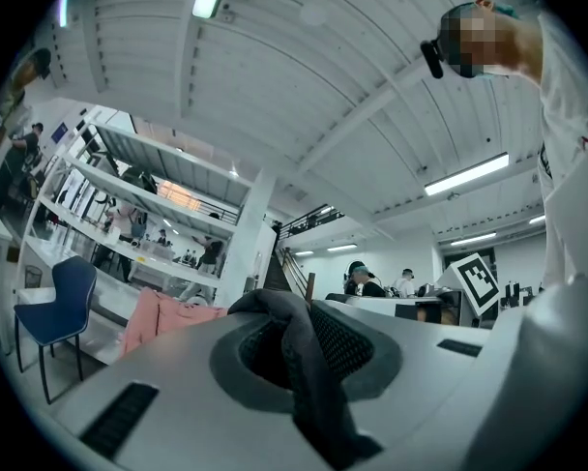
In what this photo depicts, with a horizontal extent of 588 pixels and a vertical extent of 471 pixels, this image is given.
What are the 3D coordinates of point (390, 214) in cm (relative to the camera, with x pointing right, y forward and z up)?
(203.6, 270.3, 44.0)

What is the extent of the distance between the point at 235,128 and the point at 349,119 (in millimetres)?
1551

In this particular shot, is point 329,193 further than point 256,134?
Yes

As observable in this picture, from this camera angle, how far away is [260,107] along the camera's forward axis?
1395 mm

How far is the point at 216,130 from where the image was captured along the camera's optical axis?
159.7 cm

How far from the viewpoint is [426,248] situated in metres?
2.77

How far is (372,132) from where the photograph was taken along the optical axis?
1.38 metres

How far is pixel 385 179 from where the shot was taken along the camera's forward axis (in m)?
2.05

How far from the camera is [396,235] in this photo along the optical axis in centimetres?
355.9

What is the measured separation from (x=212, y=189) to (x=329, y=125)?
5.168 feet

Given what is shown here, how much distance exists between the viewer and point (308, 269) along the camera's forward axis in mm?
6067

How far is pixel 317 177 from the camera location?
7.776 feet

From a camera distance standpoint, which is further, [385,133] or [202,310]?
[385,133]

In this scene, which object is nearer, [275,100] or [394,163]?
[275,100]

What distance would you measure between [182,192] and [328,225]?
614.0 cm

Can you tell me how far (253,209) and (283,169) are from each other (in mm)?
851

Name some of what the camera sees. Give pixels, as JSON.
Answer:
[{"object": "dark grey strap", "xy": [304, 352]}]

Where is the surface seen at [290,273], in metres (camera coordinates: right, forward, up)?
(-0.125, 5.141, -1.359)
